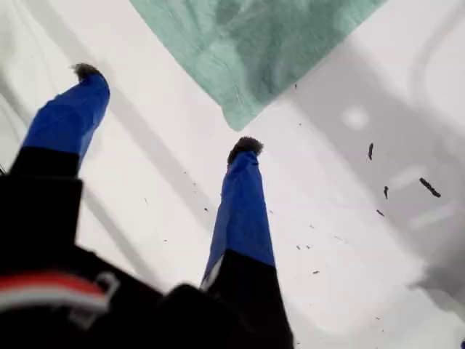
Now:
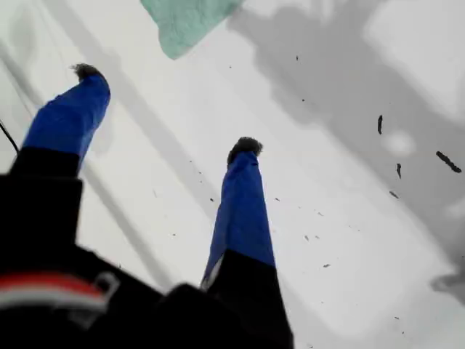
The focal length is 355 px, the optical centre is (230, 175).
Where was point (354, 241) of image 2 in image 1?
[343, 251]
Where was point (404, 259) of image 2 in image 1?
[388, 267]
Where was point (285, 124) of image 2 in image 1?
[282, 146]
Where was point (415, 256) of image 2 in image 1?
[398, 265]
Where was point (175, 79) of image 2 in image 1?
[172, 97]
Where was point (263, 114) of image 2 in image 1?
[260, 135]
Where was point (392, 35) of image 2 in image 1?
[384, 76]
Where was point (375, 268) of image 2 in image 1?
[361, 275]
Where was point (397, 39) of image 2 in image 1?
[388, 79]
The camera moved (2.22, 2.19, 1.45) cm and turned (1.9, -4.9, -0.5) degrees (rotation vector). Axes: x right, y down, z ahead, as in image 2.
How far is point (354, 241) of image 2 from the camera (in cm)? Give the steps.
In image 1: (343, 251)
Lens distortion: small
Without the rotation = (343, 251) rotated by (-1.9, 4.9, 0.5) degrees = (378, 267)
Disparity in y = 267 - 241 = 26 px
Pixels from centre = 267 - 175 = 92 px
Depth = (focal length · move down - pixels from centre · move ahead) / disparity = (355 · 2.19 - 92 · 1.45) / 26 = (777.45 - 133.4) / 26 = 644.05 / 26 = 24.8 cm
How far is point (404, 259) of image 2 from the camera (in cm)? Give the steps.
In image 1: (388, 267)
Lens distortion: small
Without the rotation = (388, 267) rotated by (-1.9, 4.9, 0.5) degrees = (427, 286)
Disparity in y = 286 - 259 = 27 px
Pixels from centre = 286 - 175 = 111 px
Depth = (focal length · move down - pixels from centre · move ahead) / disparity = (355 · 2.19 - 111 · 1.45) / 27 = (777.45 - 160.95) / 27 = 616.5 / 27 = 22.8 cm
